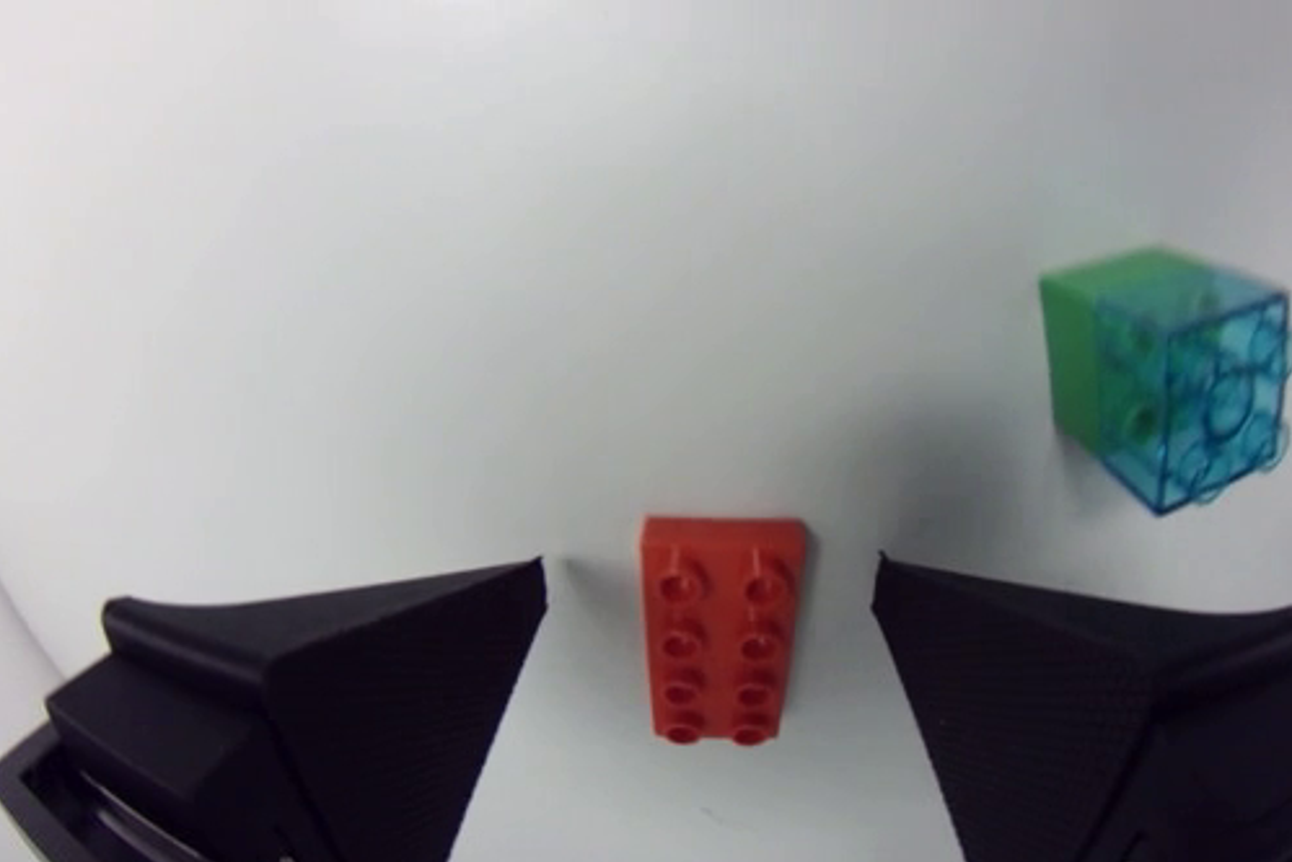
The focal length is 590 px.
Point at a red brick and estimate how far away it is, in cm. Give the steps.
Position in the image: (726, 625)
Opposite edges: (646, 630), (796, 630)
Apparent size = 796 - 646 = 150 px
Real size ~ 3.1 cm
Distance from the camera = focal length * real size / apparent size = 590 * 3.1 / 150 = 12.2 cm
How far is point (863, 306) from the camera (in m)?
0.096
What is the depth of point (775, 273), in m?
0.094
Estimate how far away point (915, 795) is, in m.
0.161
